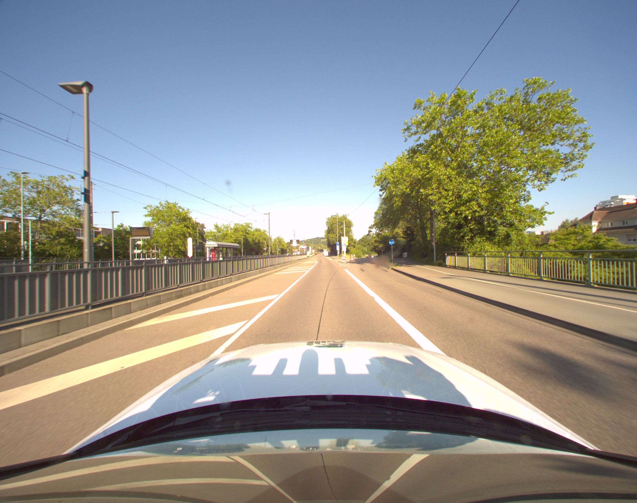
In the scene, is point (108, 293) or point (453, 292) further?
point (453, 292)

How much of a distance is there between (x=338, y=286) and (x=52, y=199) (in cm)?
3397

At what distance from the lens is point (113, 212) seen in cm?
1817

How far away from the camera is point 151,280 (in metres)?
6.54

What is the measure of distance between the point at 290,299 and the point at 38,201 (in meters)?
35.0

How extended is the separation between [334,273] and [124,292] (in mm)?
14047

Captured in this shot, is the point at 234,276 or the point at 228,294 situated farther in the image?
the point at 234,276

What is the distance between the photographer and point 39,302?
4.01 meters

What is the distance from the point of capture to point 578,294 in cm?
728

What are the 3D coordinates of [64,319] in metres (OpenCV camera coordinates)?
(-4.59, 1.21, 4.24)

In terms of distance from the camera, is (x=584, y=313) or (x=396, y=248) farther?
(x=396, y=248)

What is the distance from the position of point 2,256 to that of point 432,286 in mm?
39434

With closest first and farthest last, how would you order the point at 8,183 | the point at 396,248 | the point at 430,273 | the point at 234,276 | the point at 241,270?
the point at 234,276
the point at 241,270
the point at 430,273
the point at 8,183
the point at 396,248

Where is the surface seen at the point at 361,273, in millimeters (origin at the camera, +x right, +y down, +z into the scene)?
(3069, 1814, 18920)

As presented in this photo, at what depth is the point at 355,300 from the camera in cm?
767

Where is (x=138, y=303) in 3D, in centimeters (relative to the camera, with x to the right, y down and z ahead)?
(-453, 129, 586)

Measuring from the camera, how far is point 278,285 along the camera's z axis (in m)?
11.9

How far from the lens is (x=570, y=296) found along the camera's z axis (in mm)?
7065

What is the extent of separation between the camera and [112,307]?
5.19m

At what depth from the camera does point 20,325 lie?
3808 mm

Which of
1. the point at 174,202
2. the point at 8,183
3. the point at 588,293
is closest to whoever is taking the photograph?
the point at 588,293

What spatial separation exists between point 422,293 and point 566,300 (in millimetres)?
3820

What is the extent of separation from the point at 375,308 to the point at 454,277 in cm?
831
